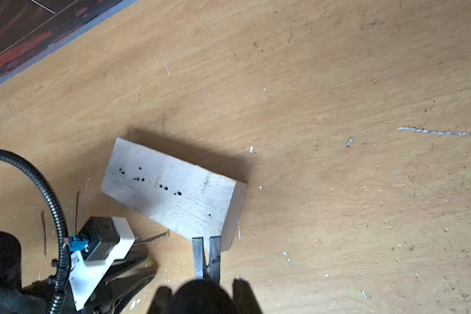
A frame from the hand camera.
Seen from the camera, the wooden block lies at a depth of 0.361 meters.
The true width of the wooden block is 0.078 meters.
